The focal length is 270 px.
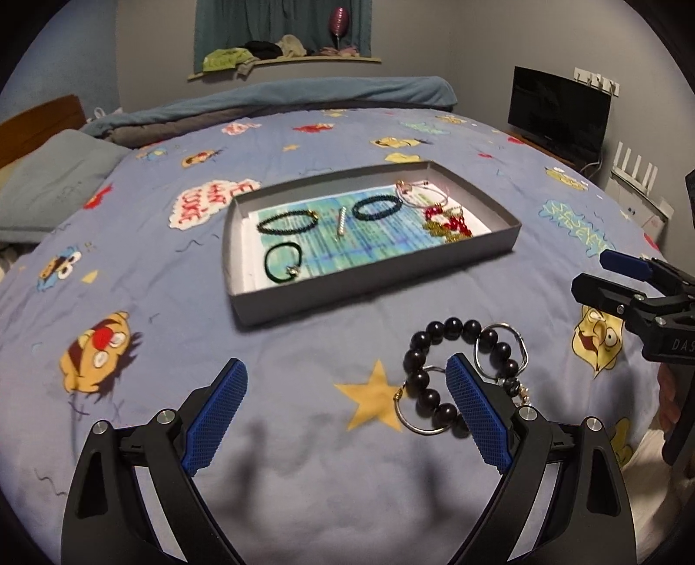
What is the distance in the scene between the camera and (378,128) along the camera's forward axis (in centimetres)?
67.3

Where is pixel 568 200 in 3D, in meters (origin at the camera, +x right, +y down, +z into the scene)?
(0.450, -0.177, 0.384)

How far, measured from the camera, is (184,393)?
0.15 meters

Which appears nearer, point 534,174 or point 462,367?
point 462,367

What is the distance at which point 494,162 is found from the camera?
49.4 centimetres

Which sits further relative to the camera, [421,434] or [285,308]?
[285,308]

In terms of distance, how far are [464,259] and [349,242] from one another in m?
0.12

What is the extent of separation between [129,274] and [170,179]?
33.2cm

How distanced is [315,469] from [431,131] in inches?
33.02

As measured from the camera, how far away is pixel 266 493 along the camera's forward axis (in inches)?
4.55

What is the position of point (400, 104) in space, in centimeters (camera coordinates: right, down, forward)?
(24.6, -84.3, 101.2)

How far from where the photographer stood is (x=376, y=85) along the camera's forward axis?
3.175 feet

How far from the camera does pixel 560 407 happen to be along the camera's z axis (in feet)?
0.45

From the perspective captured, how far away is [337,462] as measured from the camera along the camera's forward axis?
0.435 feet

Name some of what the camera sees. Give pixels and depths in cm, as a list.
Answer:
- silver bar (341, 223): 29.9 cm

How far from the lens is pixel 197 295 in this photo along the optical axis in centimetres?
22.5

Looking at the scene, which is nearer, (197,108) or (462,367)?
(462,367)

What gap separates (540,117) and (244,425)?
187.1 cm
